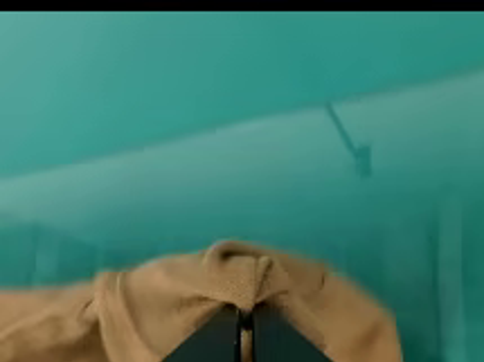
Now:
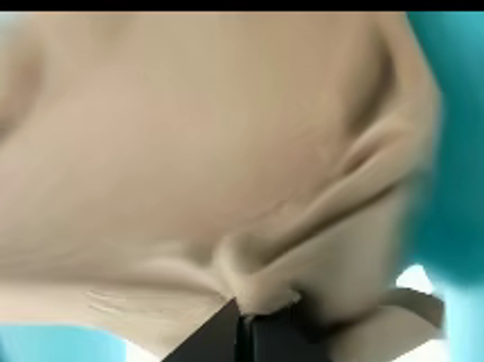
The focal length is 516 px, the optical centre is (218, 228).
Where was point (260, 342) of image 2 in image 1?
on the gripper
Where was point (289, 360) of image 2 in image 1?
on the gripper
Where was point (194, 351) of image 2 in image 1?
on the gripper
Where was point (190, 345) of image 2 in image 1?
on the gripper
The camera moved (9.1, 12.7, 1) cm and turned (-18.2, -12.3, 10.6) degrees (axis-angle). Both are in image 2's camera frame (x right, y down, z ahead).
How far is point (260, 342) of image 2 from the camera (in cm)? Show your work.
In image 1: it moves with the camera, so can't triangulate
Depth by eye ~ 15.8 cm
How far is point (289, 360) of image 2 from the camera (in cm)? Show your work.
In image 1: it moves with the camera, so can't triangulate
Depth by eye ~ 14.1 cm
